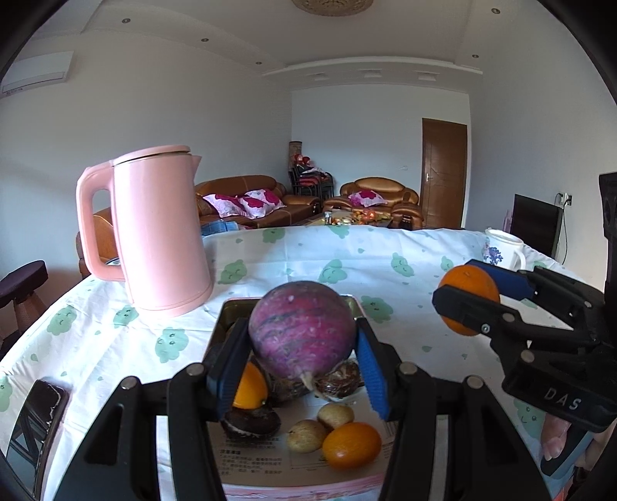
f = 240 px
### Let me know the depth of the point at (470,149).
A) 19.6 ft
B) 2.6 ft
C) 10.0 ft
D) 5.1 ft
C

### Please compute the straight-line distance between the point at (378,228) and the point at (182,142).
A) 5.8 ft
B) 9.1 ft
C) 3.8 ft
B

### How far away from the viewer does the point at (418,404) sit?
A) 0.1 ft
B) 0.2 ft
B

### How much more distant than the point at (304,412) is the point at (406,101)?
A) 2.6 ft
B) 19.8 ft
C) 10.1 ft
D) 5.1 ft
C

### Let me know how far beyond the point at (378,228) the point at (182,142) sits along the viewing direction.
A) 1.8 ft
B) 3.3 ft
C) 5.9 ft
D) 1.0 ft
C

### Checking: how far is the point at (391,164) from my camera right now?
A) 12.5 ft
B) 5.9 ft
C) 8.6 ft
A

